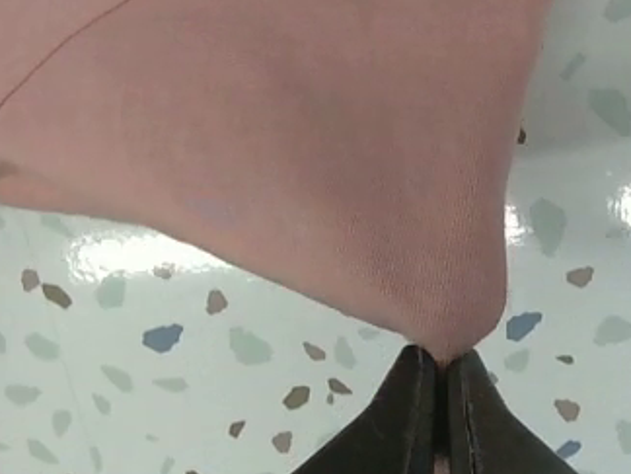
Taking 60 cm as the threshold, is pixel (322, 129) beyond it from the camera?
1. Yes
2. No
2. No
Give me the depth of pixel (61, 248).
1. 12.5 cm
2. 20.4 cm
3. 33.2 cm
3. 33.2 cm
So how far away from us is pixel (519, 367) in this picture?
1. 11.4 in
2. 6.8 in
1. 11.4 in
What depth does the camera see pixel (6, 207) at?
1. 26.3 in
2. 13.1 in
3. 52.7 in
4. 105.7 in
2. 13.1 in
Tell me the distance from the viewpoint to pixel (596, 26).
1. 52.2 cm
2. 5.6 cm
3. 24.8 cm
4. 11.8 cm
3. 24.8 cm
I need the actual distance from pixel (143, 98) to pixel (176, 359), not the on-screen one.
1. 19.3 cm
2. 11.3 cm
2. 11.3 cm
